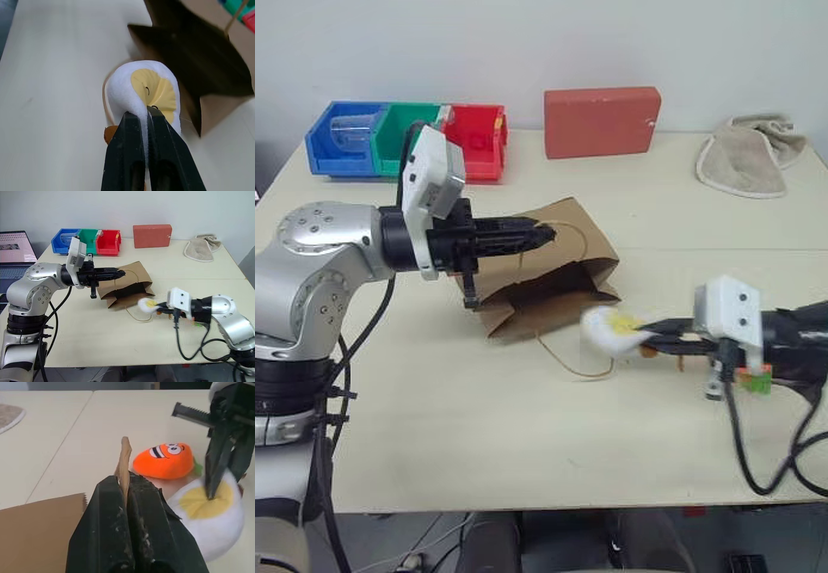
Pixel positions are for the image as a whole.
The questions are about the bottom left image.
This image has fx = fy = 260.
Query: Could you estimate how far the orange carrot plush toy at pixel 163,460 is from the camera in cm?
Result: about 39.7 cm
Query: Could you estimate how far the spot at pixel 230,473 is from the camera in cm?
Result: about 22.2 cm
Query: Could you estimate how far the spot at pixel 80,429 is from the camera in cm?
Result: about 55.3 cm
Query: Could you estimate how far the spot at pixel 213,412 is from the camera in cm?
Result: about 23.8 cm
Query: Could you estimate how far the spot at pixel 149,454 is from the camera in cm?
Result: about 41.1 cm
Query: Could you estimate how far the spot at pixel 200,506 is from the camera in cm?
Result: about 19.8 cm
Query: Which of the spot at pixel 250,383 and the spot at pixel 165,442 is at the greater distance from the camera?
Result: the spot at pixel 165,442
